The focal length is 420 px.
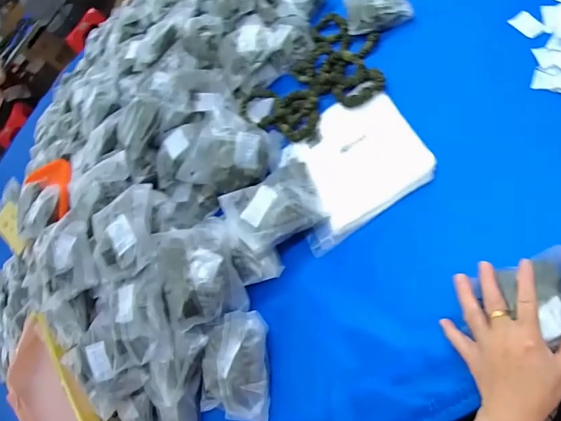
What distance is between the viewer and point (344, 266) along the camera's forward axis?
1.555 feet

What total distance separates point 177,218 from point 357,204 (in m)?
0.26

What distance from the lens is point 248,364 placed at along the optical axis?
1.495ft

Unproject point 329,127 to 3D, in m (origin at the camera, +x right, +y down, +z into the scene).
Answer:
(0.066, -0.115, 0.573)

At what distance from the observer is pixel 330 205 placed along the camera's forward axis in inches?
20.35

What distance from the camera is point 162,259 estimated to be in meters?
0.51

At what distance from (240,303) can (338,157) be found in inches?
8.81

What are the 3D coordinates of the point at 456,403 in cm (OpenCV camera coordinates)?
(16.3, 19.4, 35.3)

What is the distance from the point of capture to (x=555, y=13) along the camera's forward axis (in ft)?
1.44

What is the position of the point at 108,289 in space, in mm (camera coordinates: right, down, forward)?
(-247, 102, 537)

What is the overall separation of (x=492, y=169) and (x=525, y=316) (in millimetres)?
182

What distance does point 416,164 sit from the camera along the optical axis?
0.47 m

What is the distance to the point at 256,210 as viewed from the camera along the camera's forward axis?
0.50m

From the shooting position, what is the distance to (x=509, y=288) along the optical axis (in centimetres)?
33.6

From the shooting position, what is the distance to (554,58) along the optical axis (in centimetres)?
41.2
